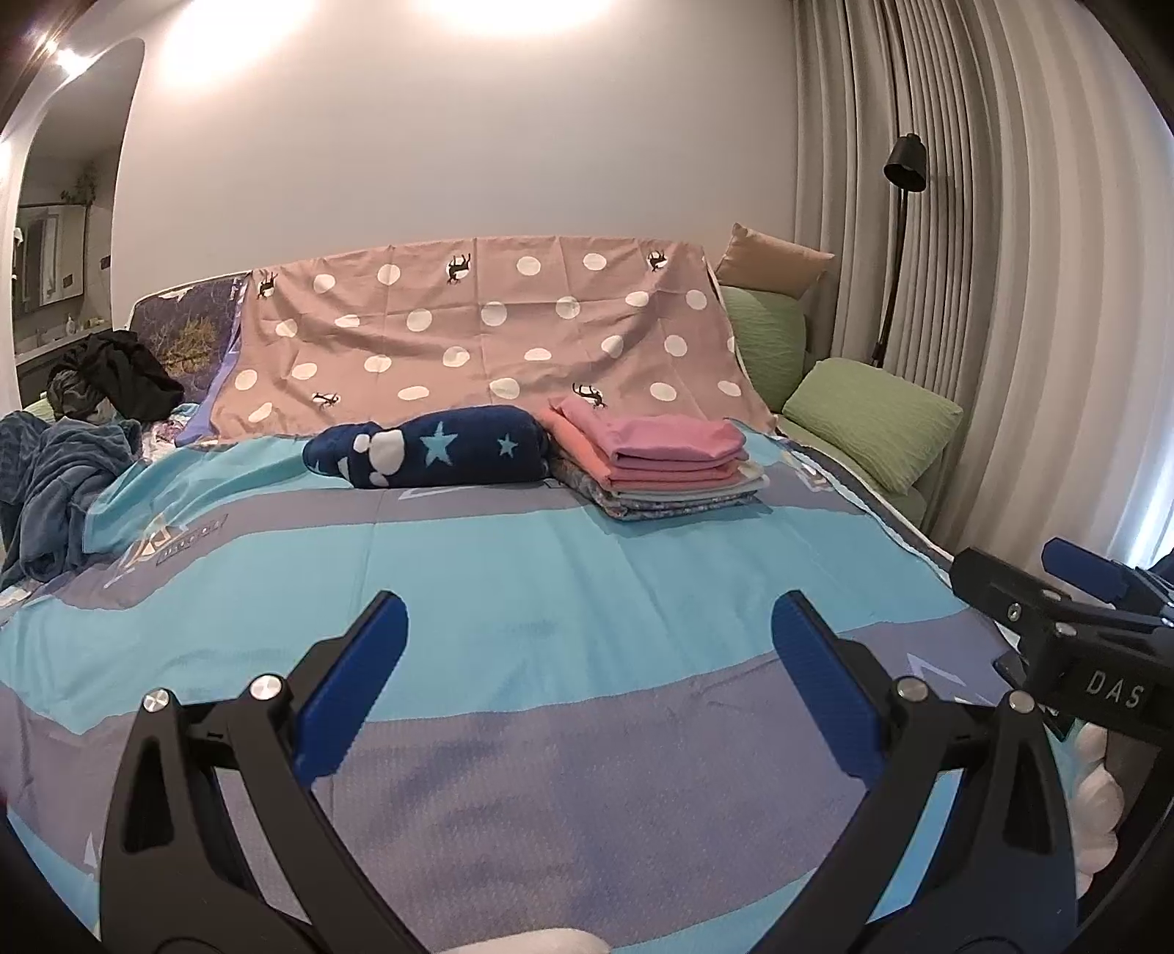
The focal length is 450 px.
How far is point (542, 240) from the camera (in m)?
1.22
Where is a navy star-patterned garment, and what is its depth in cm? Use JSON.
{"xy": [495, 442], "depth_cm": 55.2}
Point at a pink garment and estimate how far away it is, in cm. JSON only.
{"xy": [613, 428], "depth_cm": 53.8}
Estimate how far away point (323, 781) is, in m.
0.18
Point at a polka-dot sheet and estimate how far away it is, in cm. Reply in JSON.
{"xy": [389, 336], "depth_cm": 104.0}
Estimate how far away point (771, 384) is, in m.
1.35
